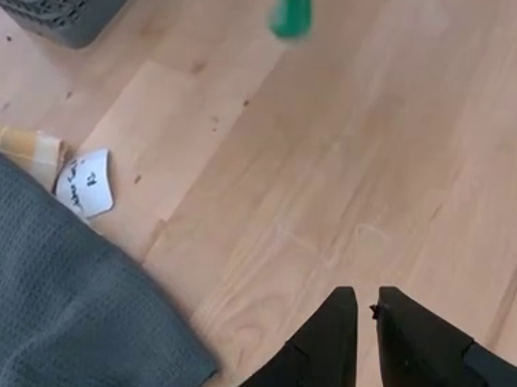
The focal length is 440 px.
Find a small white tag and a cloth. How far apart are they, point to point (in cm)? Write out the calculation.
Small white tag: pixel (81, 182), depth ≈ 28.4 cm
Cloth: pixel (26, 316), depth ≈ 23.6 cm
Offset in the image plane ≈ 7.8 cm
Depth offset = 28.4 − 23.6 = 4.8 cm
Distance = √(offset in the image plane² + depth offset²) = √(7.8² + 4.8²) = 9.2 cm
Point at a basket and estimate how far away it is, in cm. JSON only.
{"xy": [63, 10], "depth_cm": 31.5}
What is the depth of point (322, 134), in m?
0.276
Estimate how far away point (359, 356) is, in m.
0.223
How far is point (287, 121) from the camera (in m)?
0.284
